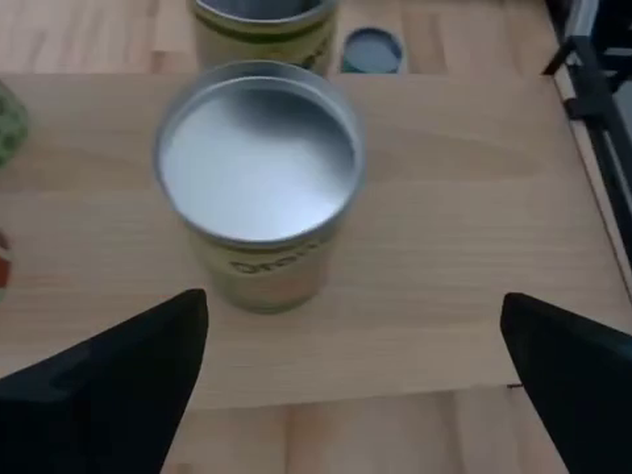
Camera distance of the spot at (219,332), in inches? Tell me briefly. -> The camera is 8 inches from the spot at (219,332).
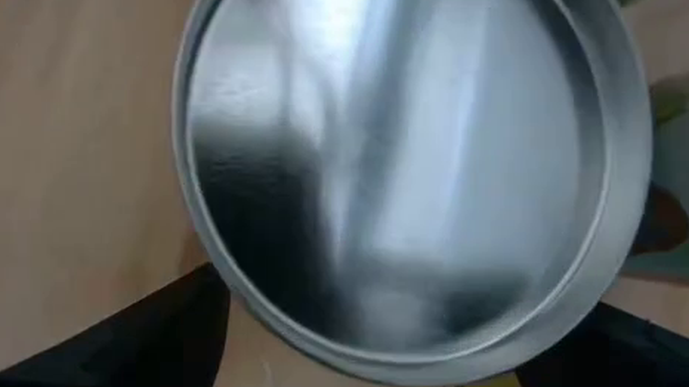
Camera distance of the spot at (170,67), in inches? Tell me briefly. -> The camera is 6 inches from the spot at (170,67).
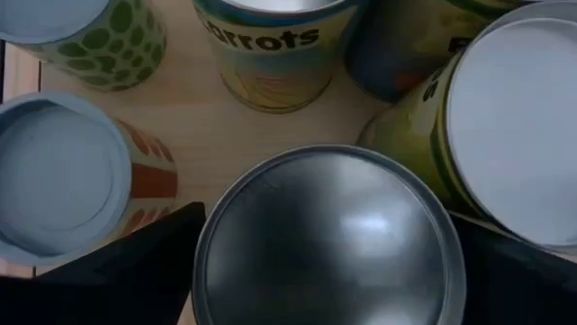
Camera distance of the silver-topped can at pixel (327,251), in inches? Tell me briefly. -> The camera is 3 inches from the silver-topped can at pixel (327,251).
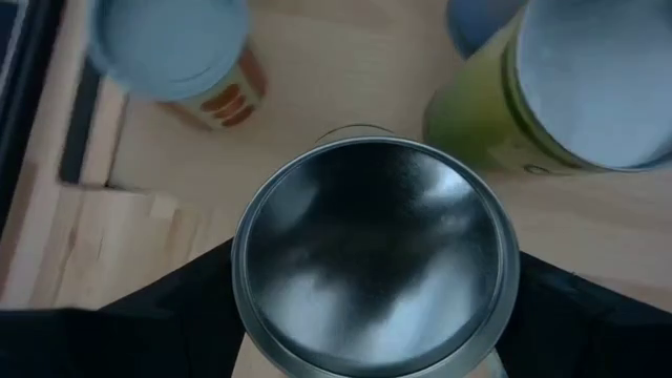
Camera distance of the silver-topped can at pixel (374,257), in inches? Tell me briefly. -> The camera is 3 inches from the silver-topped can at pixel (374,257).
